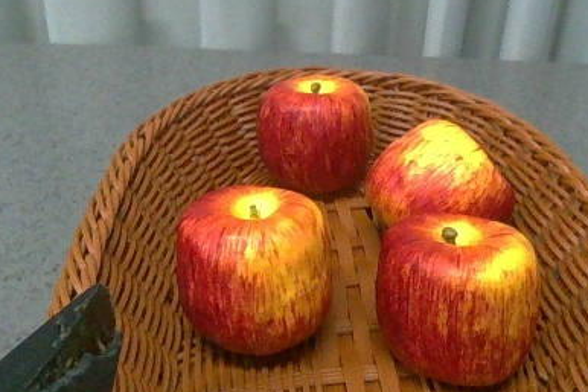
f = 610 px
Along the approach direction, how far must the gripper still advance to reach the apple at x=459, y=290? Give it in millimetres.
93 mm.
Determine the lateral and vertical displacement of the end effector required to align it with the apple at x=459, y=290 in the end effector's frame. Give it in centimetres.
Right 4.8 cm, down 8.7 cm.
